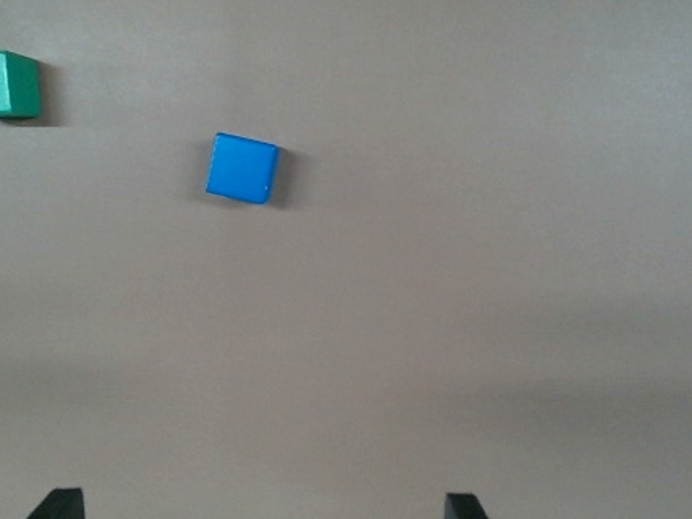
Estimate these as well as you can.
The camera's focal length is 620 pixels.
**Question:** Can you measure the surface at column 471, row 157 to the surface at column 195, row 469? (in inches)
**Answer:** 15.7

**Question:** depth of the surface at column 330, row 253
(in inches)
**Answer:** 22.1

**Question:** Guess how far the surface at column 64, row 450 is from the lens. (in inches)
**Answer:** 23.4

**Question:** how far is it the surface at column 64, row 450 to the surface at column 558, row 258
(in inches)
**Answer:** 20.3

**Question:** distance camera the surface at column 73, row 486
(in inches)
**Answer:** 23.7

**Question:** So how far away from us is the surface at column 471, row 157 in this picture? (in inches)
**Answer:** 21.6

